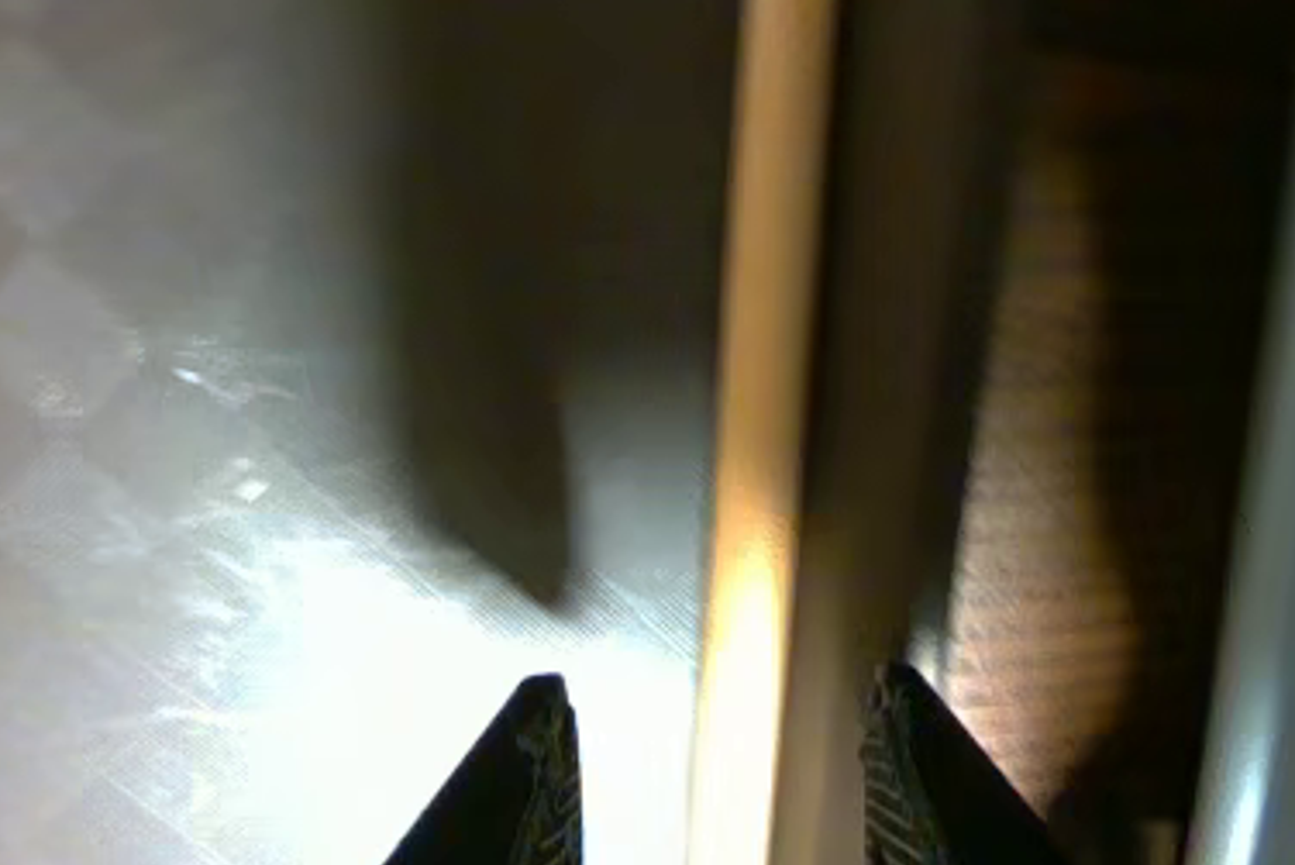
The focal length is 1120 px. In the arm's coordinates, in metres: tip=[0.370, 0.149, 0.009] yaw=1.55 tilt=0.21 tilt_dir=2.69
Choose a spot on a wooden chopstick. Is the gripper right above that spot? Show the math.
Wooden chopstick: pixel (762, 260)
Going straight down, the gripper lands at: (718, 665)
Offset right in the picture ≈ 0.004 m
Offset up in the picture ≈ 0.041 m
Picture right, in the arm's axes = (cos(yaw), sin(yaw)) = (cos(1.55), sin(1.55)) = (0.021, 1.000)
Picture up, in the arm's axes = (-sin(yaw), cos(yaw)) = (-1.000, 0.021)
Move = offset right * picture right + offset up * picture up = 0.004 * (0.021, 1.000) + 0.041 * (-1.000, 0.021) = (-0.041, 0.005) m
Goal = tip + move = (0.370, 0.149) + (-0.041, 0.005) = (0.329, 0.154) m
Length of the move = sqrt((-0.041)^2 + 0.005^2) = 0.041 m
Lined up (within 0.02 m)? 0.041 >= 0.02, so no
